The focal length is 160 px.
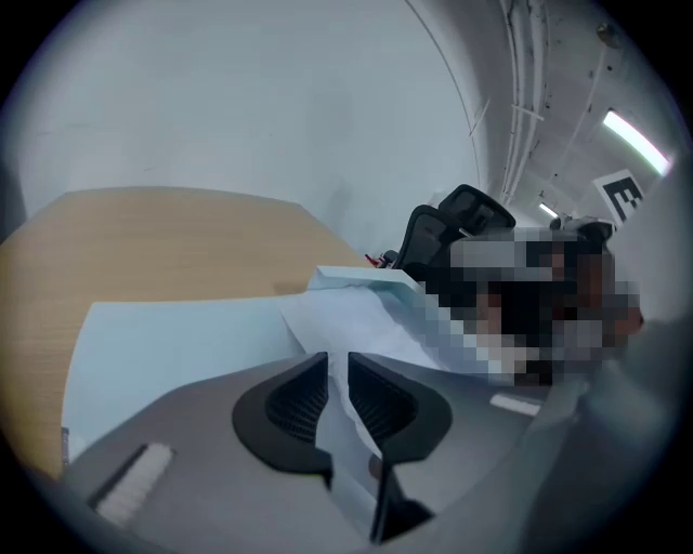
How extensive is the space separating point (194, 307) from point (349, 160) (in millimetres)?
904

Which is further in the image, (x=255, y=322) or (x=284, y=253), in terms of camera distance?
(x=284, y=253)

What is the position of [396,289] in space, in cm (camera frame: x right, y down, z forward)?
(10.7, 3.1, 33.0)

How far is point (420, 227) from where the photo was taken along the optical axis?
2.373ft

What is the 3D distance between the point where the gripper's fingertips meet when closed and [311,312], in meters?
0.123

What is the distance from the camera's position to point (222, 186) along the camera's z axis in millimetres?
497

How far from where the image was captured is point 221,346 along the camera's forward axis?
141 millimetres

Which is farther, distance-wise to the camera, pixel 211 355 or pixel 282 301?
pixel 282 301

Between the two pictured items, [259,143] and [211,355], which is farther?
[259,143]

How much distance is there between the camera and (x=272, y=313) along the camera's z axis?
0.200 metres

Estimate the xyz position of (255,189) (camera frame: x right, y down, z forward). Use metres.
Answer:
(-0.377, -0.355, 0.588)

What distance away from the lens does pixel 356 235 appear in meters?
1.186

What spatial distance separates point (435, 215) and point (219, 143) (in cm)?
90.4

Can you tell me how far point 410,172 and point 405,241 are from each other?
2.347 feet

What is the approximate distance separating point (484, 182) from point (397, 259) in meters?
3.542

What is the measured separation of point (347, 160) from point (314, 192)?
0.242 m

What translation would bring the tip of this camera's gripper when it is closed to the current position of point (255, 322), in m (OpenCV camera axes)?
(-0.118, 0.006, 0.070)

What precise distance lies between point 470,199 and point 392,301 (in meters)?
0.599

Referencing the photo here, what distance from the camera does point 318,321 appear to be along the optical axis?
0.214 m

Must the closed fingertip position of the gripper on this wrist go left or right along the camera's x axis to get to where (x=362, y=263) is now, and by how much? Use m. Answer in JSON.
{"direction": "right", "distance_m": 0.042}

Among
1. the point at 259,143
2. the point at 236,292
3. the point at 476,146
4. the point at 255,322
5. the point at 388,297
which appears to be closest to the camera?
the point at 255,322

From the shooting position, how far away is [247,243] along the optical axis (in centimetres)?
31.1

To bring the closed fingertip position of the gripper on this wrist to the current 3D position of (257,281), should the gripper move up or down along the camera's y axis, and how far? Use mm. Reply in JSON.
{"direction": "up", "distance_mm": 42}

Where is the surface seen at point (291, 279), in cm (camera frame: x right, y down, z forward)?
(-9.6, 0.9, 28.3)

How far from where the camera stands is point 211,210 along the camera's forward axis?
0.357 meters

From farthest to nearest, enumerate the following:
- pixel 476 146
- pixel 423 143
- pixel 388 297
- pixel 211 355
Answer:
pixel 476 146 > pixel 423 143 > pixel 388 297 > pixel 211 355

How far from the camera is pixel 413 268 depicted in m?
0.850
